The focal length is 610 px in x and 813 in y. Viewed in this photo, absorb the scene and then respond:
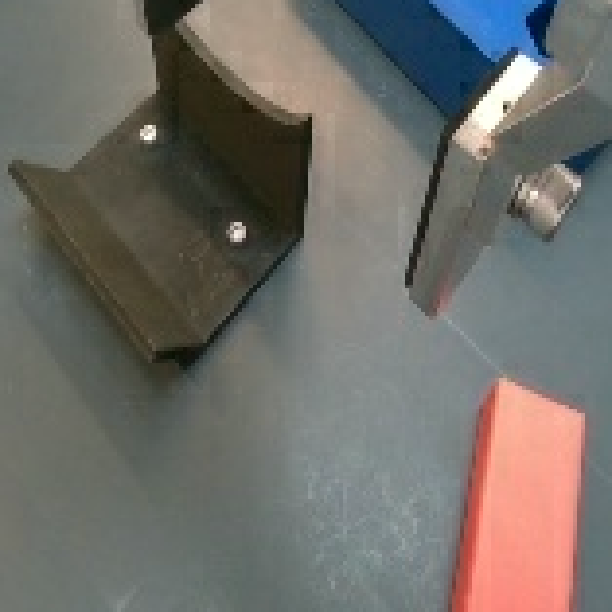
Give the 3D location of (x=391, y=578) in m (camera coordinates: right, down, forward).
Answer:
(0.037, 0.090, 0.279)

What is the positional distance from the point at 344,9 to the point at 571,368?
0.744ft

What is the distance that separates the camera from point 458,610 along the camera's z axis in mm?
260

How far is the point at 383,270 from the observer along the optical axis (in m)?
0.338

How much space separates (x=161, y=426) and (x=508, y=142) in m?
0.229

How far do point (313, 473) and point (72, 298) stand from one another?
145 millimetres

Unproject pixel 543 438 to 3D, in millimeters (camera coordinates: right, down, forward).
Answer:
(104, 43, 280)

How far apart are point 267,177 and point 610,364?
0.191 m

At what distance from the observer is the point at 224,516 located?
283 mm

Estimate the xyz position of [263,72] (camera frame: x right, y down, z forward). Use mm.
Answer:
(-28, -115, 388)

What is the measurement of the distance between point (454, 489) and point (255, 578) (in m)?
0.097

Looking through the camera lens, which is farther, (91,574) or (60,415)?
(60,415)

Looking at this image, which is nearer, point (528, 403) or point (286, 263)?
point (528, 403)

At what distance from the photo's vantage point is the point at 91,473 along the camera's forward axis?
286 millimetres

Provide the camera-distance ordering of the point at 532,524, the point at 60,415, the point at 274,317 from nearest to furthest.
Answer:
1. the point at 532,524
2. the point at 60,415
3. the point at 274,317

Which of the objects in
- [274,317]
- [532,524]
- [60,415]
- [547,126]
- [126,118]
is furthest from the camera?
[126,118]

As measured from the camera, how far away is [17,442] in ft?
0.946

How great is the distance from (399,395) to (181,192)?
0.146 m

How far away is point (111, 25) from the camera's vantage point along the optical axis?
398 mm

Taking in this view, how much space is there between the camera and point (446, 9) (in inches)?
13.65

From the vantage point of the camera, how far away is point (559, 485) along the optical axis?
0.273m

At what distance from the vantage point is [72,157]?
353 millimetres

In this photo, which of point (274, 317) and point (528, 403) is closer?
point (528, 403)
